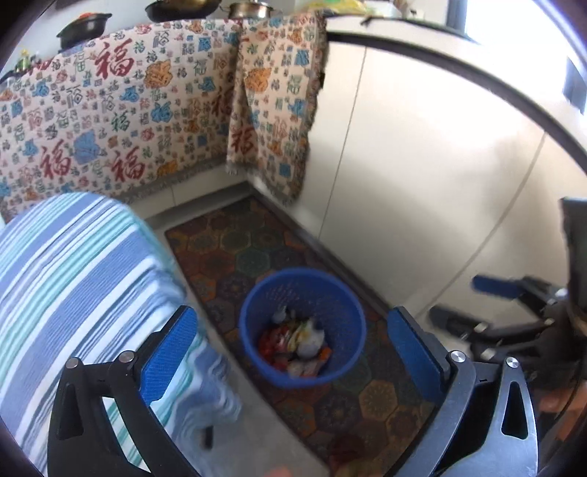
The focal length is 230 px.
Q: So how far away from us is the point at x=411, y=332 in this picture, in millimeters?
A: 77
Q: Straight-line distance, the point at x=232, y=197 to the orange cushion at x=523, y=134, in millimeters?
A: not in view
Q: Locate the patterned rug with one point.
A: x=235, y=248
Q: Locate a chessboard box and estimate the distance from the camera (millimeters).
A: no chessboard box visible
